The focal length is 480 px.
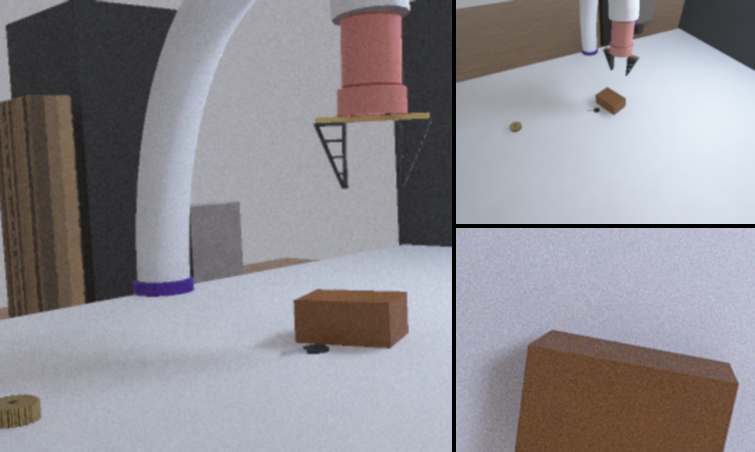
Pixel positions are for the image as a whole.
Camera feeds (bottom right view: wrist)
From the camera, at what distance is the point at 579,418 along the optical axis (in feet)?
0.745

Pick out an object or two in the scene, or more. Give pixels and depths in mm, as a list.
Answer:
- box (623,418): 224 mm

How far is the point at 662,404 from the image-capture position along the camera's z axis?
0.220 m

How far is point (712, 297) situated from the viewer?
0.251 metres

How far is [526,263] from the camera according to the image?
26.2 centimetres

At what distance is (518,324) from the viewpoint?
269 millimetres

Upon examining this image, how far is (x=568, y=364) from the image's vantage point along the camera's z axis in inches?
8.77

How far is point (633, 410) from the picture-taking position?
0.222 metres

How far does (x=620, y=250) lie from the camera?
0.832 ft
